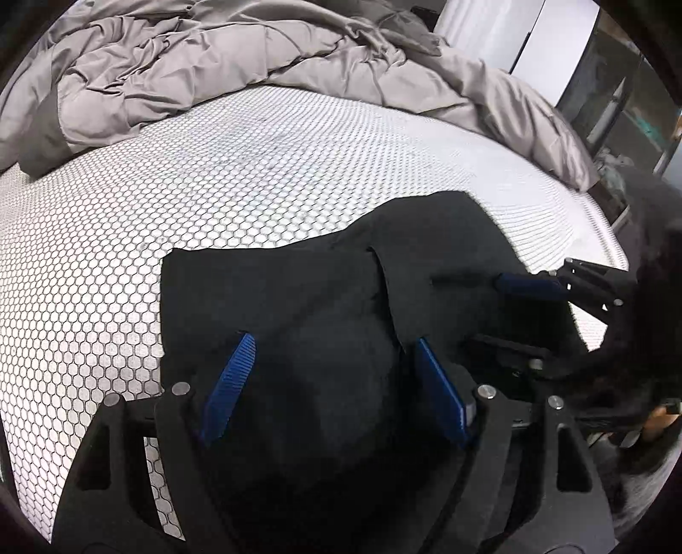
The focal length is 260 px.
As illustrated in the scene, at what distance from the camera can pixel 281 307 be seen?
0.527ft

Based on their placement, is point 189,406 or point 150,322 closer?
point 189,406

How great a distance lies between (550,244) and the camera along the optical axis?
1.106ft

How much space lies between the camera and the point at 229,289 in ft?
0.53

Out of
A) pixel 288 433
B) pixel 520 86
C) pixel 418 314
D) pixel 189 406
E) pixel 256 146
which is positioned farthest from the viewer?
pixel 520 86

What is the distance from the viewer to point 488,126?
54.8 cm

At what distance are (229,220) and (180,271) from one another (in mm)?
59

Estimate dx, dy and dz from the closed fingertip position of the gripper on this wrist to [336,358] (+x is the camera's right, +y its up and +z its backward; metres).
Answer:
(0.001, -0.015, -0.018)

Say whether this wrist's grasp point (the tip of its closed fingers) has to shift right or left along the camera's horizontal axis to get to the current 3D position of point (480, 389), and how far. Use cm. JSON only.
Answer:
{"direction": "right", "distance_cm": 5.0}

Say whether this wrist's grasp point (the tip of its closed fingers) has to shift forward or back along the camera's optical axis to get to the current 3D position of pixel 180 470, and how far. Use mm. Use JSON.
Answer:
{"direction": "back", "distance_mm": 88}

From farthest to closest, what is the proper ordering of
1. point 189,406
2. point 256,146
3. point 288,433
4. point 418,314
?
point 256,146 → point 418,314 → point 288,433 → point 189,406

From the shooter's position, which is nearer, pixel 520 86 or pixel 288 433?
pixel 288 433

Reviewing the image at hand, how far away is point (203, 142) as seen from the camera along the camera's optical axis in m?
0.26

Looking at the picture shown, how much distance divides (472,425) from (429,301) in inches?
4.78

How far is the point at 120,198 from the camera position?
18.0cm

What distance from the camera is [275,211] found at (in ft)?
0.71

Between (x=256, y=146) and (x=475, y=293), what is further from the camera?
(x=256, y=146)

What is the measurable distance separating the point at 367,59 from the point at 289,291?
21.93 inches

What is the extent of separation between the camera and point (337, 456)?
116 mm

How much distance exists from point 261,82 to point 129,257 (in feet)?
1.38

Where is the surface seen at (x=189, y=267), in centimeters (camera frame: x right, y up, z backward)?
(-10.0, 0.4, -16.5)

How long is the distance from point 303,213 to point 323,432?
0.17 metres

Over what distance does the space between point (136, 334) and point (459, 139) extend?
24.33 inches

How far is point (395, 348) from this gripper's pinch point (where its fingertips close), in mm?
47

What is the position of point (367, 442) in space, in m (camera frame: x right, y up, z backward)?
(0.018, -0.093, -0.123)

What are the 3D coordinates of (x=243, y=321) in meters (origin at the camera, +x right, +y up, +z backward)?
(-0.055, -0.029, -0.152)

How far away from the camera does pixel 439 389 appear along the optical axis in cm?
8.6
